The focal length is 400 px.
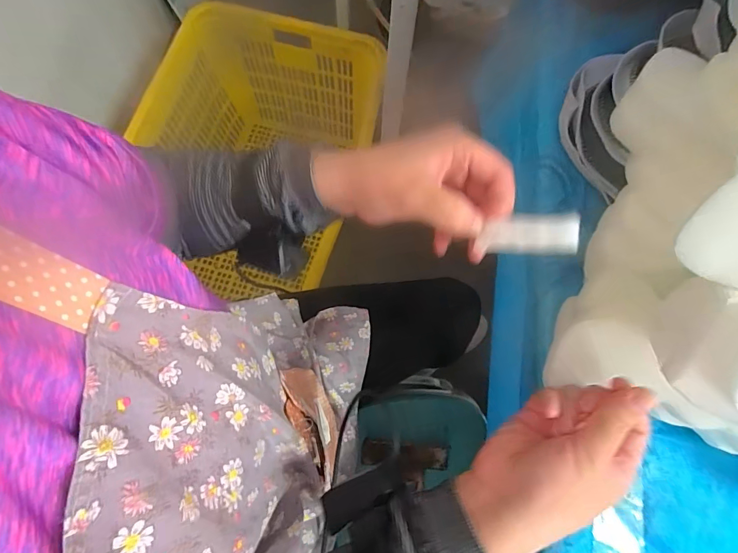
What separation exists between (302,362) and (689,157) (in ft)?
1.461

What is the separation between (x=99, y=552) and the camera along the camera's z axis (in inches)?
7.05

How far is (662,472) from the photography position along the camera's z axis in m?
0.353

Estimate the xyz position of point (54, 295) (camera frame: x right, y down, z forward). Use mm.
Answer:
(-153, 9, 192)

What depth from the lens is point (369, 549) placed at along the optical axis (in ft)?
0.873

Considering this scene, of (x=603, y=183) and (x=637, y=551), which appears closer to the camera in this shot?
(x=637, y=551)

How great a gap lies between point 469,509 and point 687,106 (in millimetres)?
311

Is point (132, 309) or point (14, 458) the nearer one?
point (14, 458)

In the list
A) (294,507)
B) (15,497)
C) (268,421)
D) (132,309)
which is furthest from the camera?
(294,507)

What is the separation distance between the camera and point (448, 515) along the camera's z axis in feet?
0.838

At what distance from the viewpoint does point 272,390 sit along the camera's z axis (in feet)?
1.105

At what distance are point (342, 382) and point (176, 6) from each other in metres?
1.461

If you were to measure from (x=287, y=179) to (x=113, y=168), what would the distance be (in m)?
0.112

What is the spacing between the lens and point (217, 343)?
11.10 inches

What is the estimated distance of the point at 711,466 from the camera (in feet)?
1.163

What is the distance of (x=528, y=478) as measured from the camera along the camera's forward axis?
0.802ft

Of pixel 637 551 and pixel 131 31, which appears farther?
pixel 131 31

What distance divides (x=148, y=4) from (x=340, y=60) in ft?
2.468

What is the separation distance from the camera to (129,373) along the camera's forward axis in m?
0.211

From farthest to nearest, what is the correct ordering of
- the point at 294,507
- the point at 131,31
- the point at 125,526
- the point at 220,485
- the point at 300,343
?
the point at 131,31 → the point at 300,343 → the point at 294,507 → the point at 220,485 → the point at 125,526

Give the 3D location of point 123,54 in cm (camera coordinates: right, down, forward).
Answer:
(-76.3, -69.2, 123.2)

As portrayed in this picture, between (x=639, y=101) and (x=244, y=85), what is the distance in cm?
109.7

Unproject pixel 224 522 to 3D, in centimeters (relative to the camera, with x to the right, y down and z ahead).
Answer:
(-9.1, 15.6, 25.0)
